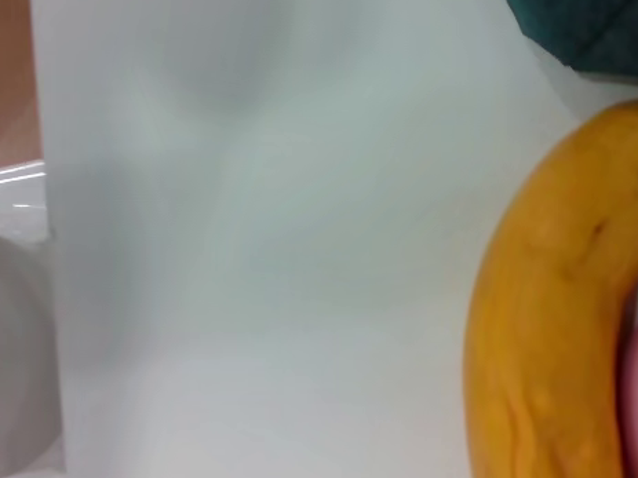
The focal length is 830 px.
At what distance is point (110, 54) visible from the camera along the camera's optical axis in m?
0.263

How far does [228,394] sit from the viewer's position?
241 millimetres

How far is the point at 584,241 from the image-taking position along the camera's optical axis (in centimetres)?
19.1

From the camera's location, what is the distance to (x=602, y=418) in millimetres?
184

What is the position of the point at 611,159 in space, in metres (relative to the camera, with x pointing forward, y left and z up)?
(0.192, -0.068, 0.019)

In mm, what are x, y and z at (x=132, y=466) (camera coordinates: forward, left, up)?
(244, 53, -65)

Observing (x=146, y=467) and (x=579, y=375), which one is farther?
(x=146, y=467)

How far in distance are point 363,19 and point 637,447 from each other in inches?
5.55

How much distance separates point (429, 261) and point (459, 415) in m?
0.043

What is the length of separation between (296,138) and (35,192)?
2.095ft

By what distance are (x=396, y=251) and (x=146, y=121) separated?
0.086m

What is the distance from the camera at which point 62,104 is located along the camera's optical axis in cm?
26.4

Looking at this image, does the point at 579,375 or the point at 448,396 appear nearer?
the point at 579,375

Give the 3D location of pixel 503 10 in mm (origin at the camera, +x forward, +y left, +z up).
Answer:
(239, -53, 66)

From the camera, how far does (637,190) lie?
0.190 m

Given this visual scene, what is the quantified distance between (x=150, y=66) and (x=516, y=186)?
11.7cm

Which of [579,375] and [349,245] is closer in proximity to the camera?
[579,375]

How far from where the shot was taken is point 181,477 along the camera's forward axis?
241mm

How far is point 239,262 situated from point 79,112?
70 millimetres

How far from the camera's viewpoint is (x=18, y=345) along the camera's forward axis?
657 millimetres

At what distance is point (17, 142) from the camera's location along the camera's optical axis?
3.746 ft
